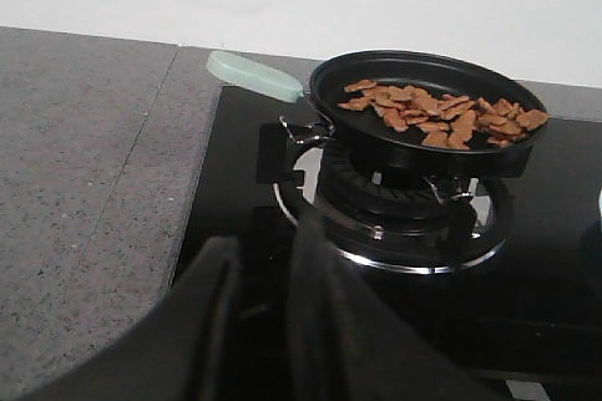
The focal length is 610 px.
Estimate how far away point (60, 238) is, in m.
0.403
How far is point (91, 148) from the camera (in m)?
0.501
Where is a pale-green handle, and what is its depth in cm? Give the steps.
Location: (231, 69)
Edge pixels: (207, 59), (302, 93)
Apparent size = sqrt((302 - 207)^2 + (93 - 59)^2) = 101 px
True size: about 6.5 cm
Depth = focal length * true size / apparent size = 610 * 6.5 / 101 = 39.3 cm
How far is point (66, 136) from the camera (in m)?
0.512
